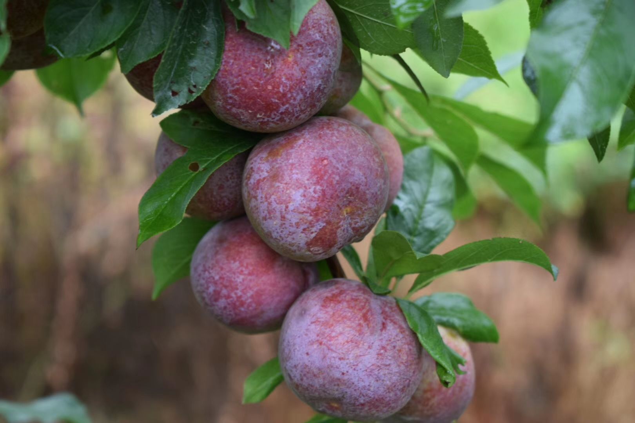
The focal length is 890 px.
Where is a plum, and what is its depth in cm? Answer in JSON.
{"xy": [315, 188], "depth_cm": 30.1}
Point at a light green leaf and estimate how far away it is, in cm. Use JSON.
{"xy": [486, 257], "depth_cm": 32.5}
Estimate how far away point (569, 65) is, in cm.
23.9
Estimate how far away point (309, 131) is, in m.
0.31
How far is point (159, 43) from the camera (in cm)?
29.8
